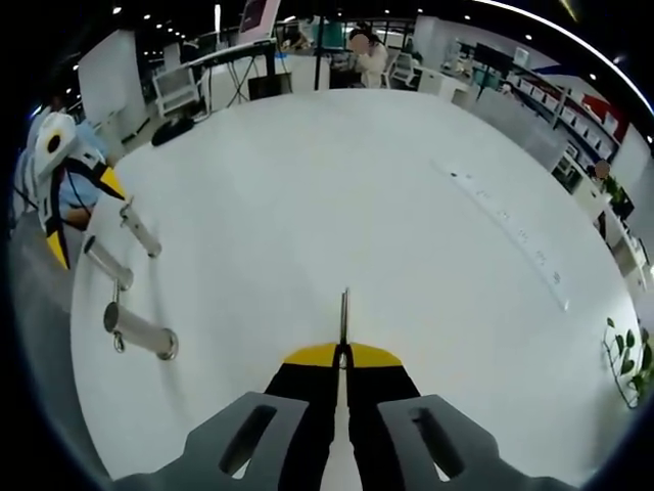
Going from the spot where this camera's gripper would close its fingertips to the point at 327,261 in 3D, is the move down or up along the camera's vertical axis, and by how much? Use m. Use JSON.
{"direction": "up", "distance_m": 0.052}

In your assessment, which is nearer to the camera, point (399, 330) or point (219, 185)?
point (399, 330)

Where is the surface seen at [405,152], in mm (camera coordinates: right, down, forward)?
(104, -148, 298)

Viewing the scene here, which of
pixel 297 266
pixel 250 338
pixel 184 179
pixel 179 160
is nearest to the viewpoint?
pixel 250 338

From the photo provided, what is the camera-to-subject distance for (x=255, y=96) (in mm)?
1598

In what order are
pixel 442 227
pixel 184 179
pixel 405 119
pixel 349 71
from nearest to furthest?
pixel 442 227
pixel 184 179
pixel 405 119
pixel 349 71

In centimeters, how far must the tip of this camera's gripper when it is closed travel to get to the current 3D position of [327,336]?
1.9

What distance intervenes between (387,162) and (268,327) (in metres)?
0.251

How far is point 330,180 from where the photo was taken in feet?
0.786

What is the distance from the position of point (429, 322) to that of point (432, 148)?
30.5 cm

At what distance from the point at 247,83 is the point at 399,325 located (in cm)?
204.1

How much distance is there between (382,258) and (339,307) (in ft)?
0.190

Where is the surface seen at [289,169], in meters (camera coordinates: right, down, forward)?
(-0.059, -0.098, 0.248)

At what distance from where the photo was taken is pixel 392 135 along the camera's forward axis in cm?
33.5

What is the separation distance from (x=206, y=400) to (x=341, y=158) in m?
0.298

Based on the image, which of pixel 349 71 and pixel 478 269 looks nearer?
pixel 478 269

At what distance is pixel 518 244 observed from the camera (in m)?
0.209

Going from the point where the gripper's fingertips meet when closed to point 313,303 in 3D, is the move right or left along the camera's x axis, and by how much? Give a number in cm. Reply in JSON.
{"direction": "left", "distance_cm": 2.2}

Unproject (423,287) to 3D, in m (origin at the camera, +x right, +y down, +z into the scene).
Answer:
(0.071, 0.032, 0.168)

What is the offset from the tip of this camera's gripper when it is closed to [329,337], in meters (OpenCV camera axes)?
(-0.010, -0.002, 0.015)

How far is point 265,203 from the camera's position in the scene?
0.694 ft

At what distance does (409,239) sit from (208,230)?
0.194m

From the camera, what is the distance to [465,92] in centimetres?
228.3

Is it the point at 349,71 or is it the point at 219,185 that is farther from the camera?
the point at 349,71

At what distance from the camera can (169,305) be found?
138 millimetres

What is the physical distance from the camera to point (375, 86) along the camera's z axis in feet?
5.737

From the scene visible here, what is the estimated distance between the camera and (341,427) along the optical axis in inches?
4.08
